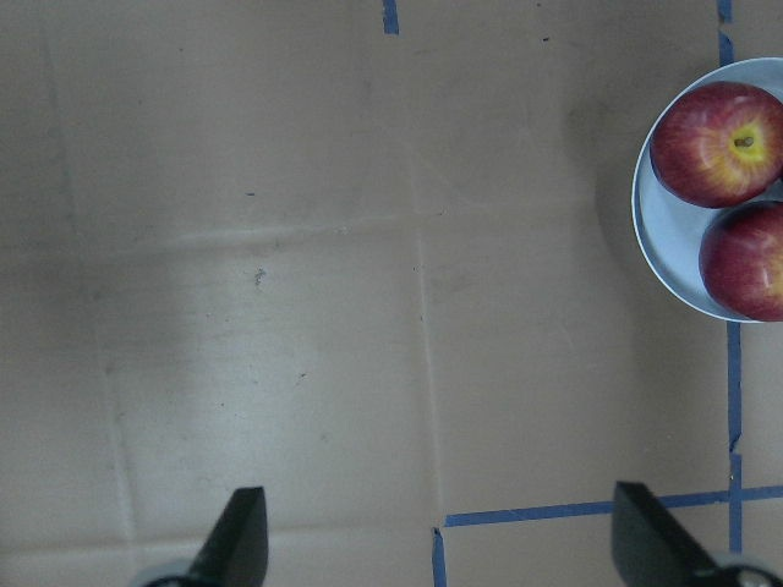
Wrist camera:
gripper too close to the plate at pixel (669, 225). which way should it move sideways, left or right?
Left.
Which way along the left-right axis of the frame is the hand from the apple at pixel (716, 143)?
Left.
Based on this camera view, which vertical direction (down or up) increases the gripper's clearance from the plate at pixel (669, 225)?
Down.
